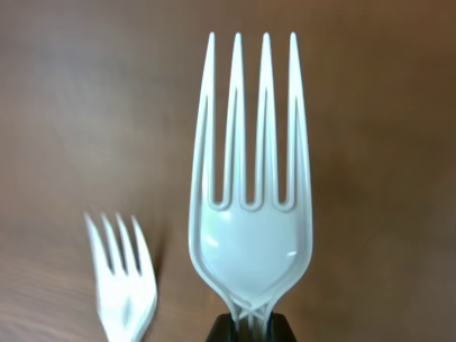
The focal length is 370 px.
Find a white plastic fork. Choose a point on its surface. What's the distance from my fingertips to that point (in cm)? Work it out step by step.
Where the fingertips would meet: at (251, 331), depth ≈ 9.5 cm
White plastic fork: at (125, 279), depth ≈ 17.0 cm
Forward = object depth - fingertip depth = 17.0 - 9.5 = 7.5 cm
Right of the fingertips ≈ -6.0 cm
Down from the fingertips ≈ 0.2 cm
Total distance = sqrt(forward^2 + right^2 + down^2) = sqrt(7.5^2 + (-6.0)^2 + 0.2^2) = 9.6 cm
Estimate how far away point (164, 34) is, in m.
0.166
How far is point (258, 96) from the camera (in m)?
0.170
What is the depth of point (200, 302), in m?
0.176
